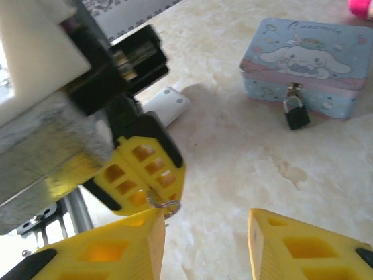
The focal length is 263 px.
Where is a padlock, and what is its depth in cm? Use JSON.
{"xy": [297, 114], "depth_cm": 39.4}
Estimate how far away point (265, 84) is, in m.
0.40
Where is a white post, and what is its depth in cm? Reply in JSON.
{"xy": [166, 105], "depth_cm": 45.6}
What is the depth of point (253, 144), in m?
0.41
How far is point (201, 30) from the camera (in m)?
0.59
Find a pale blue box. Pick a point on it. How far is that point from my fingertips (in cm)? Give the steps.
Where the fingertips would meet: at (208, 219), depth ~ 9.4 cm
Pale blue box: at (308, 62), depth ~ 37.9 cm
Forward = object depth - fingertip depth = 37.9 - 9.4 = 28.5 cm
Right of the fingertips ~ 14.9 cm
Down from the fingertips ~ -11.8 cm
Total distance = sqrt(forward**2 + right**2 + down**2) = sqrt(28.5**2 + 14.9**2 + (-11.8)**2) = 34.3 cm
